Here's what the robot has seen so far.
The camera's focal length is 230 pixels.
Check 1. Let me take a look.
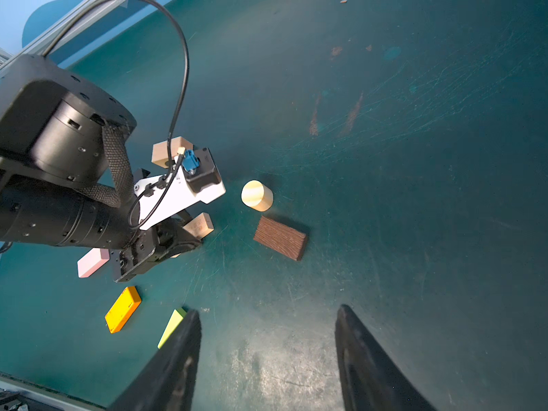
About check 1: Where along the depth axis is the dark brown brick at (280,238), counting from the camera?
About 26.9 cm
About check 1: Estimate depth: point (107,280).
About 38.5 cm
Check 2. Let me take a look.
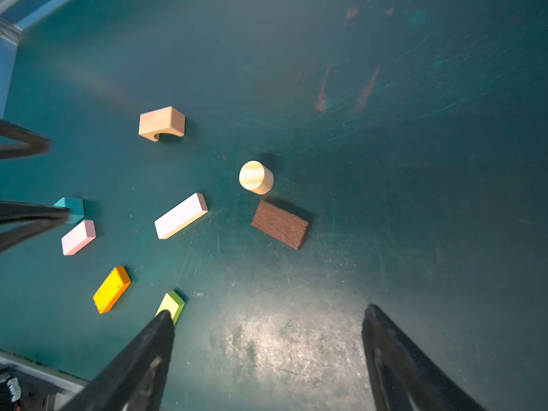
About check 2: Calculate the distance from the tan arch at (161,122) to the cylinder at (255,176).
About 16.6 cm
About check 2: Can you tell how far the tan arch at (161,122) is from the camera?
About 30.4 cm
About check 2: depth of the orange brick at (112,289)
About 32.2 cm
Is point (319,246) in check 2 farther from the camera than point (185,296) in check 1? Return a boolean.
False
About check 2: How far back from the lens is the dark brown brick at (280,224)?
About 24.9 cm
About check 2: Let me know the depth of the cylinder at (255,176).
About 24.7 cm
